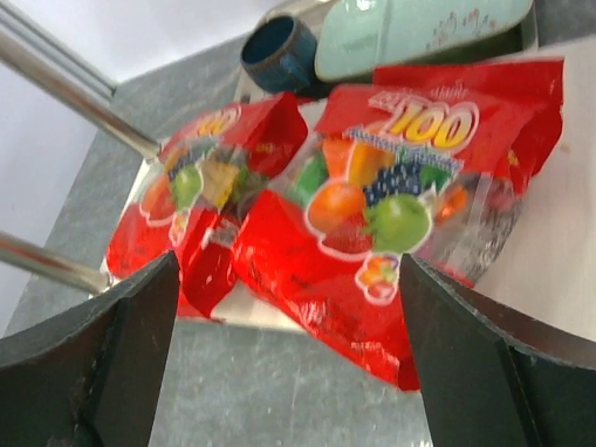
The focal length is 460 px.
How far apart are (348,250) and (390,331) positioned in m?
0.054

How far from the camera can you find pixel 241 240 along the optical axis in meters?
0.277

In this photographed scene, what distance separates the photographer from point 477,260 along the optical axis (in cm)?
20.9

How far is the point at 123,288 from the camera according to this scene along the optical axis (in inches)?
4.50

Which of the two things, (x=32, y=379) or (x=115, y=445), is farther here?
(x=115, y=445)

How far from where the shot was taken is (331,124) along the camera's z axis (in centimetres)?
28.4

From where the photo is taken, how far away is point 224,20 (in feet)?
2.228

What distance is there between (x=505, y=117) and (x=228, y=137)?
0.597ft

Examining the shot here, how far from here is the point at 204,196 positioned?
312mm

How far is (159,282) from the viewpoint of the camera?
0.421 ft

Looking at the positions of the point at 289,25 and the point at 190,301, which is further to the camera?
the point at 289,25

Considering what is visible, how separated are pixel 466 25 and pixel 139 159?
18.86 inches

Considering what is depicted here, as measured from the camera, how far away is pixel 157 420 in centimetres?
43.6

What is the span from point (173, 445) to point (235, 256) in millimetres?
234

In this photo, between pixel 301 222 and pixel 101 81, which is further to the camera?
pixel 101 81

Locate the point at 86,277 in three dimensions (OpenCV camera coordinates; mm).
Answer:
(-206, 53, 445)

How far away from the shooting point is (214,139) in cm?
33.3

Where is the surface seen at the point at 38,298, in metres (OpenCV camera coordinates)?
(-0.381, 0.110, 0.669)

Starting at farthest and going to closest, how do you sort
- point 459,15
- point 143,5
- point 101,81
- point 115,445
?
point 101,81
point 143,5
point 459,15
point 115,445

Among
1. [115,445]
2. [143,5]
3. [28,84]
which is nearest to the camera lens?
[115,445]

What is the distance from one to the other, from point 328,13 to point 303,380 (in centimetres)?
40.6

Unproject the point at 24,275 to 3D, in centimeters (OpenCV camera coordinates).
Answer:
(-44.1, 8.3, 73.2)

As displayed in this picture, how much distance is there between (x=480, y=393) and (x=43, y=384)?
76mm
